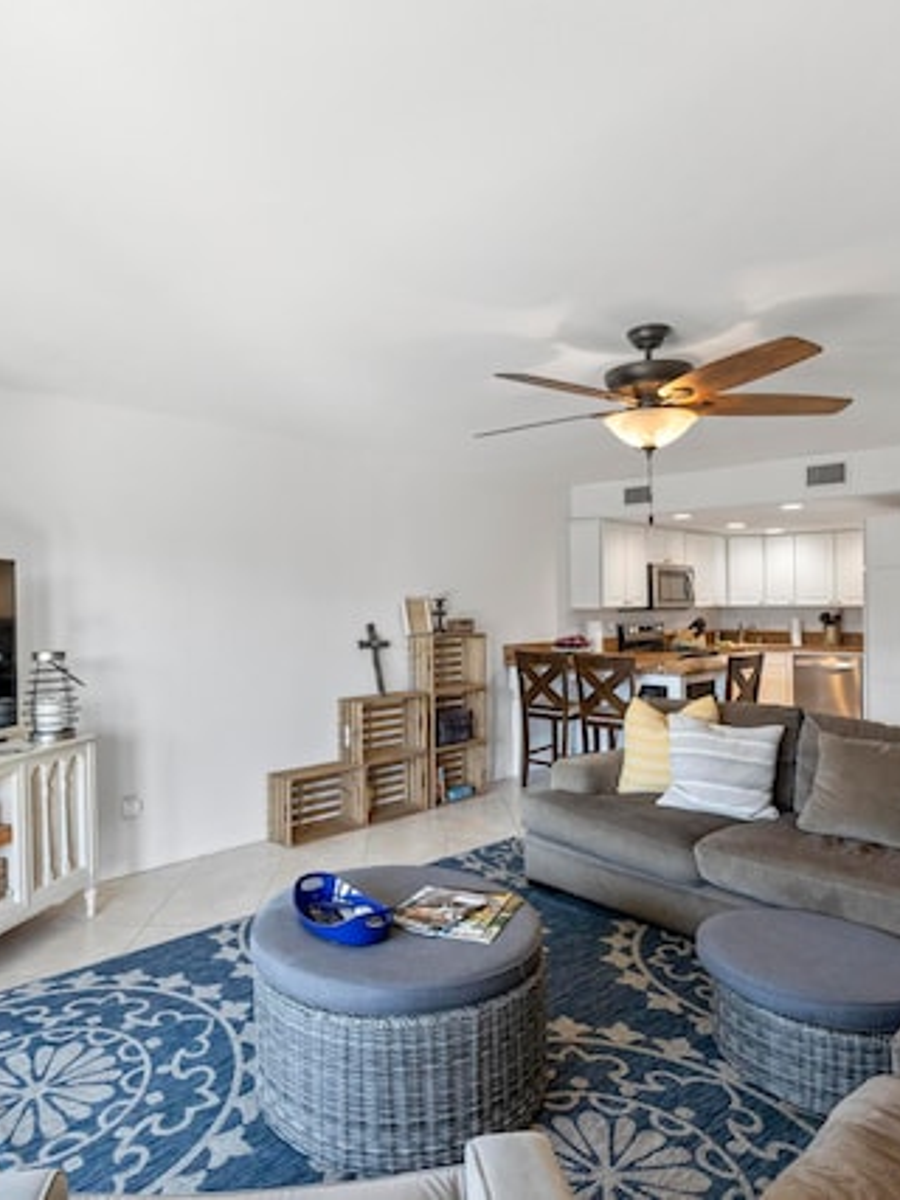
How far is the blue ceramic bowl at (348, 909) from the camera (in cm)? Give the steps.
Endpoints: (294, 882), (385, 939)
True span ≈ 30.1 cm
Apparent span = √((385 - 294)² + (939 - 882)²) = 107 px
Focal length ≈ 800 px
Distance from the camera = focal length × true span / apparent span = 800 × 30.1 / 107 = 225.0 cm
